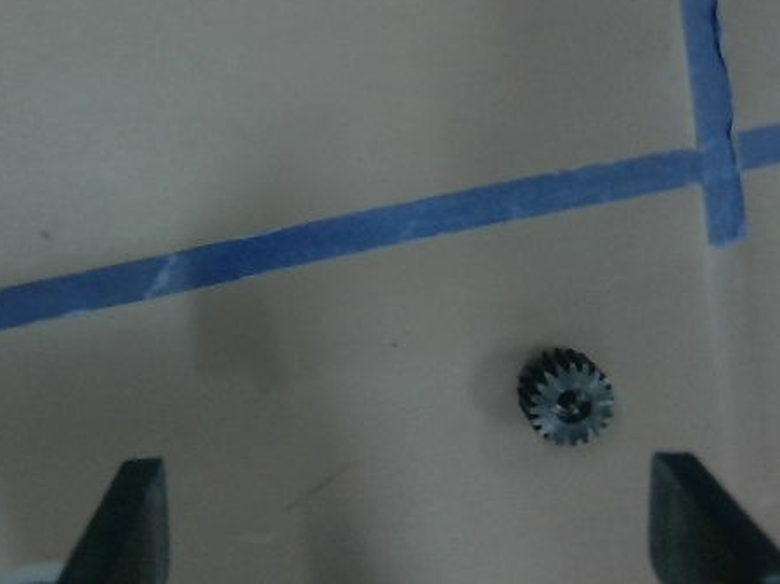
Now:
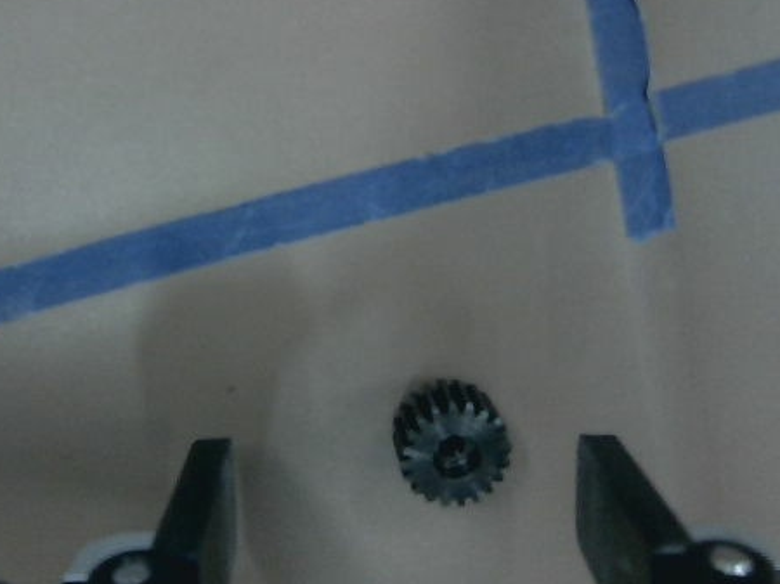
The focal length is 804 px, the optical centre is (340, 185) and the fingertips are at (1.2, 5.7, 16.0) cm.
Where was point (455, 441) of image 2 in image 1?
[569, 395]
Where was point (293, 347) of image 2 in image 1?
[446, 314]
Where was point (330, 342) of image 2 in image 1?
[473, 313]
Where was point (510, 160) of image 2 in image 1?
[623, 178]
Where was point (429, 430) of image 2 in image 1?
[551, 385]
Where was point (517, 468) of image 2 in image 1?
[617, 419]
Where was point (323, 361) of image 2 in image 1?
[466, 327]
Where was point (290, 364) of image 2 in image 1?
[441, 328]
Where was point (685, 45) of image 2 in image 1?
[761, 99]
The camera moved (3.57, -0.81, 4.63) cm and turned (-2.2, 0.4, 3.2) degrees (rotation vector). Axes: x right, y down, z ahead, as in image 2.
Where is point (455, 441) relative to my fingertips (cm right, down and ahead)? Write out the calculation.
Match in image 1: (569, 395)
Lens distortion: small
Corrected for the turn = (569, 395) rotated by (2.2, -0.4, -3.2) degrees = (571, 349)
Disparity in x = 571 - 455 = 116 px
Pixels from centre = 571 - 340 = 231 px
Depth = (focal length * move right - pixels from centre * move ahead) / disparity = (804 * 3.57 - 231 * 4.63) / 116 = (2870.28 - 1069.53) / 116 = 1800.75 / 116 = 15.5 cm
Right of the camera = (x - centre x) * depth / focal length = (455 - 340) * 15.5 / 804 = 2.2 cm
Down from the camera = (y - centre y) * depth / focal length = (441 - 185) * 15.5 / 804 = 4.9 cm
From the fingertips = (right, down, depth) - fingertips = (2.2, 4.9, 15.5) - (1.2, 5.7, 16.0) = (1.0, -0.8, -0.5) cm
Between the fingers? yes
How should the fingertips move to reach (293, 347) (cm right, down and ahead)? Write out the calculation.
Match in image 1: (446, 314)
Lens distortion: small
Corrected for the turn = (446, 314) rotated by (2.2, -0.4, -3.2) degrees = (446, 277)
Disparity in x = 446 - 293 = 153 px
Pixels from centre = 446 - 340 = 106 px
Depth = (focal length * move right - pixels from centre * move ahead) / disparity = (804 * 3.57 - 106 * 4.63) / 153 = (2870.28 - 490.78) / 153 = 2379.5 / 153 = 15.6 cm
Right of the camera = (x - centre x) * depth / focal length = (293 - 340) * 15.6 / 804 = -0.9 cm
Down from the camera = (y - centre y) * depth / focal length = (347 - 185) * 15.6 / 804 = 3.1 cm
From the fingertips = (right, down, depth) - fingertips = (-0.9, 3.1, 15.6) - (1.2, 5.7, 16.0) = (-2.1, -2.6, -0.4) cm
Between the fingers? no
